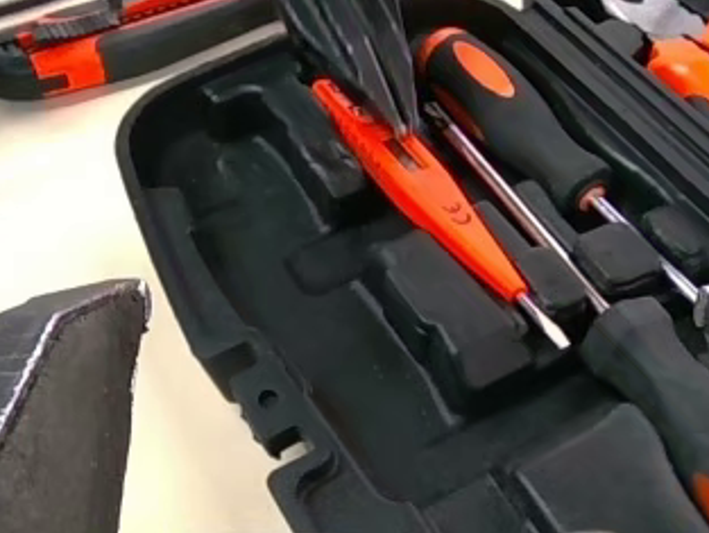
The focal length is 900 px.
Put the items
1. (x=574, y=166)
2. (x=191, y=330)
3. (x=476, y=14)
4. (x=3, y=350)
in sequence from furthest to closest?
(x=476, y=14)
(x=574, y=166)
(x=191, y=330)
(x=3, y=350)

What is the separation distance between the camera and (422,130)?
0.275 m

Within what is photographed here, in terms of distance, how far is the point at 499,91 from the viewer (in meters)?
0.274

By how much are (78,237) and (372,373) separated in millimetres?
105

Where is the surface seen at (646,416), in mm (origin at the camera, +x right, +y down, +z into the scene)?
(69, 35, 209)

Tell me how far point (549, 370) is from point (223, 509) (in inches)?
3.43

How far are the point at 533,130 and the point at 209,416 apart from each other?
0.124 m

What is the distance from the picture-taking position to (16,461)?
0.065m

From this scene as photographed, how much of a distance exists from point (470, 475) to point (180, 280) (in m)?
0.088

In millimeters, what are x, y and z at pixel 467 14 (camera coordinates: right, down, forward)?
(38, -84, 301)

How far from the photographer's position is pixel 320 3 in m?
0.259

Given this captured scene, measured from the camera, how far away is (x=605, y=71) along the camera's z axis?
27.6 cm

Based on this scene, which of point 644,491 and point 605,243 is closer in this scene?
point 644,491

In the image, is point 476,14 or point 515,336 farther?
point 476,14

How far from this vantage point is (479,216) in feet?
0.825

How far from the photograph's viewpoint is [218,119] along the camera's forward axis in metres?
0.286

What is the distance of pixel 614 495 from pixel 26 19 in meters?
0.285

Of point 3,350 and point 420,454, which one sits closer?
point 3,350

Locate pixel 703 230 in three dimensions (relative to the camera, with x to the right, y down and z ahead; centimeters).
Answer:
(9.4, -1.0, 24.0)

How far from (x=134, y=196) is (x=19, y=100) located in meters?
0.102

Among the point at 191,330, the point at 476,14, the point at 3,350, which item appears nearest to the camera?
the point at 3,350

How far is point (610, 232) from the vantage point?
24.0 centimetres

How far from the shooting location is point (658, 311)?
0.220 metres
